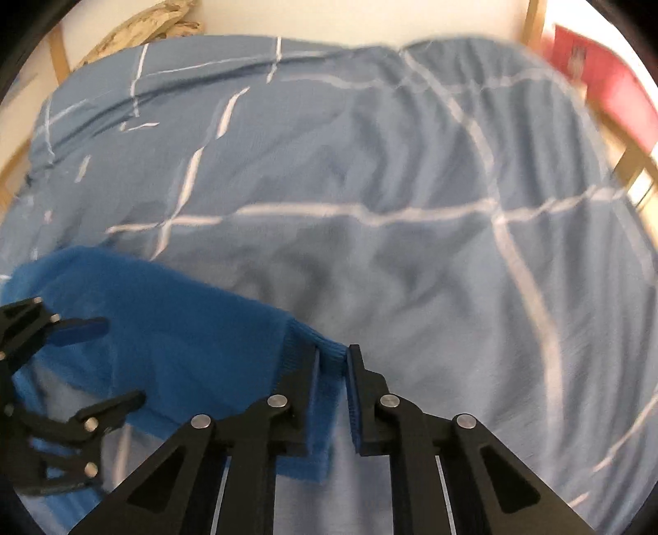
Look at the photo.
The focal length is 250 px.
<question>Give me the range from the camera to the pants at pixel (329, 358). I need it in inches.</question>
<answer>Around 4.5 in.</answer>
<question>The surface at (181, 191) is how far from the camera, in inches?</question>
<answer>Around 8.3 in.</answer>
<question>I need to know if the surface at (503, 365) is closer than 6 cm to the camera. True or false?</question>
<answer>False.</answer>
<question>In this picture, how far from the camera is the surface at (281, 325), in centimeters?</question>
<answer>Around 11.9 cm.</answer>
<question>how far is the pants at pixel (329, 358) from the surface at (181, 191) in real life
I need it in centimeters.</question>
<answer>Around 21.8 cm.</answer>
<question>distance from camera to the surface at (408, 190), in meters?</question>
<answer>Around 0.214 m.</answer>
